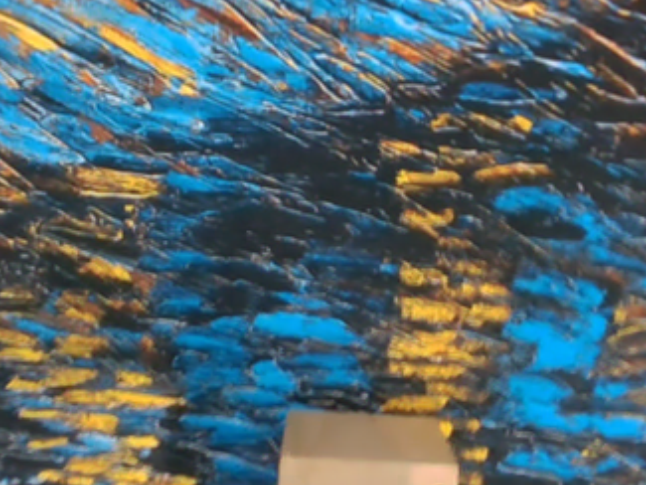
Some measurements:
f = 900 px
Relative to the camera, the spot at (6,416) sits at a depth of 346 mm.
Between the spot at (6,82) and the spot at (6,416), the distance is 128 mm.
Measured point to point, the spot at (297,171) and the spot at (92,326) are 99 mm apart.
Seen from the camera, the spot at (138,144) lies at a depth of 339 mm.
